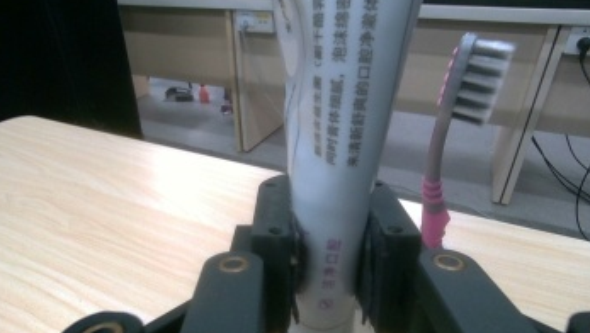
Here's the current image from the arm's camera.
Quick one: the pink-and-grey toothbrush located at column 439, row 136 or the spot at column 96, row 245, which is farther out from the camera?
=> the spot at column 96, row 245
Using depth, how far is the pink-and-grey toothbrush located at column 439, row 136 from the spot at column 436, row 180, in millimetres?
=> 18 mm
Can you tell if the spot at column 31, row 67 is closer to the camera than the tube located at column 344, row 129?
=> no
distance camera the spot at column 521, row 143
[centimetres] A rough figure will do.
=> 135 cm
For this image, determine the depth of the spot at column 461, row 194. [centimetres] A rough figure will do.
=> 155 cm
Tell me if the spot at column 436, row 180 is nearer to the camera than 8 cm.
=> no
